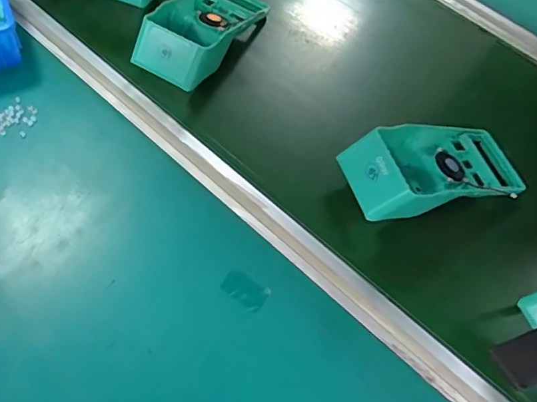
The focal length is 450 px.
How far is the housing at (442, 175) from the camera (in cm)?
43.5
